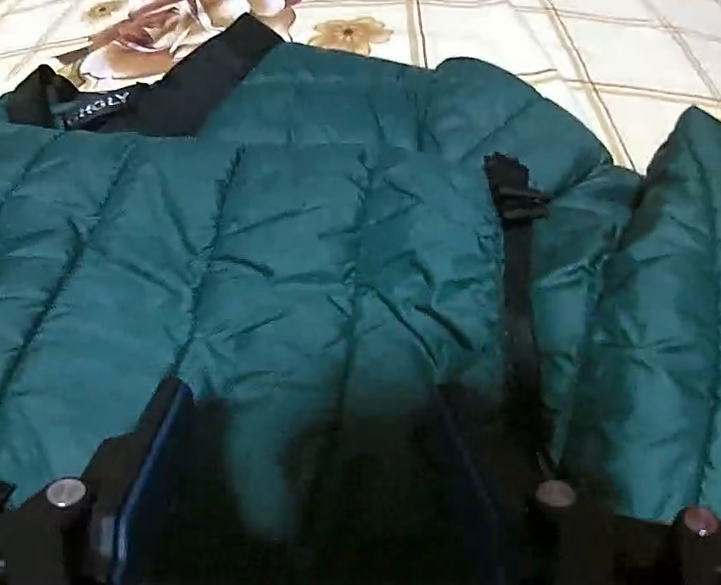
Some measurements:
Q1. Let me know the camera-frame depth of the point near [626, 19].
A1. Approx. 323 mm.

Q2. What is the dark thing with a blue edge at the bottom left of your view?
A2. It appears to be one of your own gripper's fingers.

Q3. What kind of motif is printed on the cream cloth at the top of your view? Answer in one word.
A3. Floral

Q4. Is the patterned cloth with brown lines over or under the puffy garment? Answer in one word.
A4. Under

